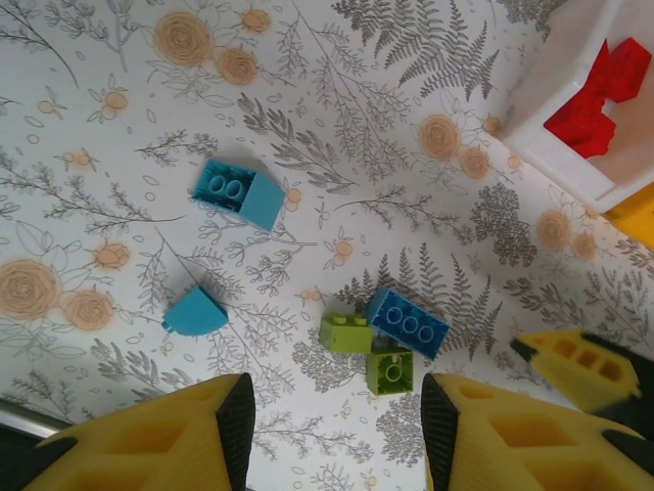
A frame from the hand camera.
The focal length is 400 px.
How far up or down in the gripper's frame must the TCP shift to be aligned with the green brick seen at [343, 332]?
0.109 meters down

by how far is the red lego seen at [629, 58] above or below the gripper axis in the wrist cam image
0.068 meters up

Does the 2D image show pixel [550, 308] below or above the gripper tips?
above

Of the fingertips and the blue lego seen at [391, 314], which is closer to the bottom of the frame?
the fingertips

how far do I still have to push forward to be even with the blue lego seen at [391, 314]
0.190 meters

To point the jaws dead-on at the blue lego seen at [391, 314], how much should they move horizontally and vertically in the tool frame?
0.046 meters right, 0.114 meters down

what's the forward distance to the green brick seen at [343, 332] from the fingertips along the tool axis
0.161 meters

